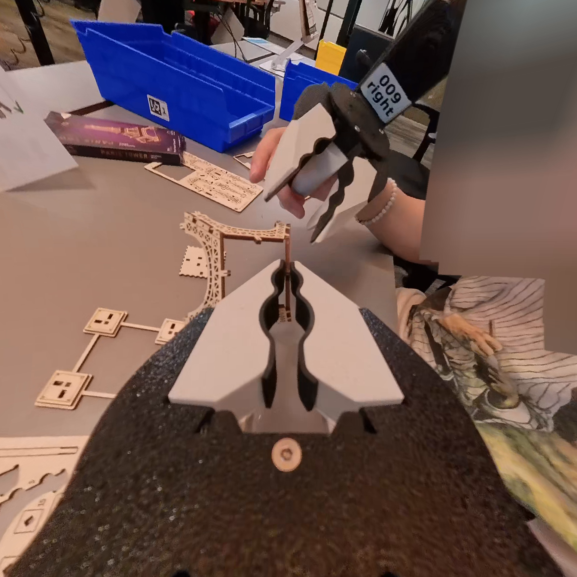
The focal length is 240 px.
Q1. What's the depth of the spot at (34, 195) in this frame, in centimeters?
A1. 28.7 cm

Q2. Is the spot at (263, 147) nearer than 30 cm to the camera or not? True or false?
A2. true

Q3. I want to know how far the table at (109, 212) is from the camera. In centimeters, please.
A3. 30.1 cm

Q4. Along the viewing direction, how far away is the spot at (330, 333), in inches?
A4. 3.4 in

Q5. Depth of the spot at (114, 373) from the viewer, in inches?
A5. 7.8 in

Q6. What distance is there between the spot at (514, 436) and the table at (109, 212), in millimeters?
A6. 491 mm

